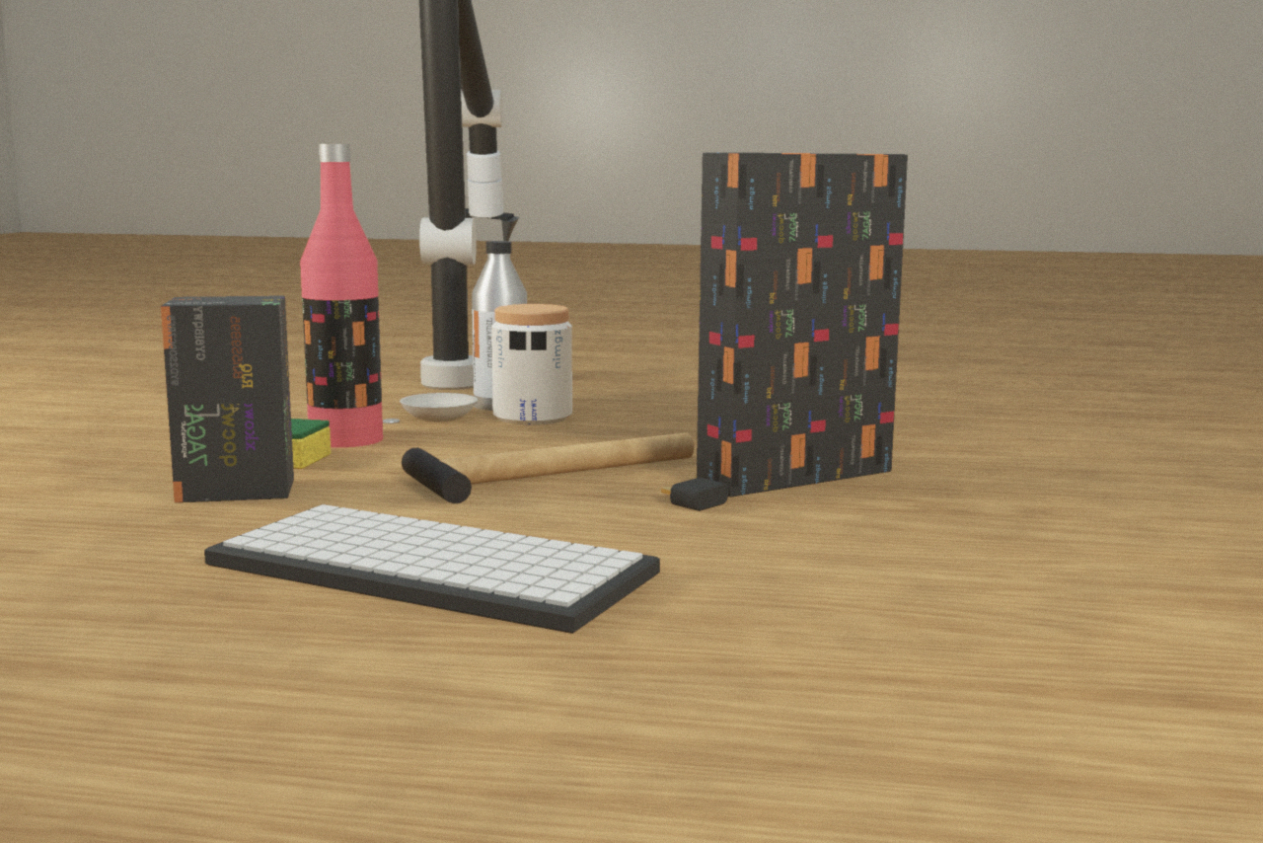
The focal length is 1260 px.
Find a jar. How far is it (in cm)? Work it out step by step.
Pixel: (532, 364)
Edges: (531, 304), (531, 423)
Size in the image = 423 − 304 = 119 px
Physical size ≈ 13.1 cm
Distance = focal length × physical size / size in the image = 1260 × 13.1 / 119 = 138.7 cm
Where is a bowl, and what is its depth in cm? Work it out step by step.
Pixel: (438, 414)
Edges: (404, 407), (473, 407)
Size in the image = 473 − 404 = 69 px
Physical size ≈ 7.5 cm
Distance = focal length × physical size / size in the image = 1260 × 7.5 / 69 = 137.0 cm
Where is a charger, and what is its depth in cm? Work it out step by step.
Pixel: (698, 494)
Edges: (671, 501), (726, 486)
Size in the image = √((726 − 671)² + (501 − 486)²) = 57 px
Physical size ≈ 4.9 cm
Distance = focal length × physical size / size in the image = 1260 × 4.9 / 57 = 108.3 cm
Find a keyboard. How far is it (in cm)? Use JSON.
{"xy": [441, 566], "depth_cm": 85.9}
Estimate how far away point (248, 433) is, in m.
1.07
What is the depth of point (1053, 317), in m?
2.39
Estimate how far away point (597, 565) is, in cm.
86.8
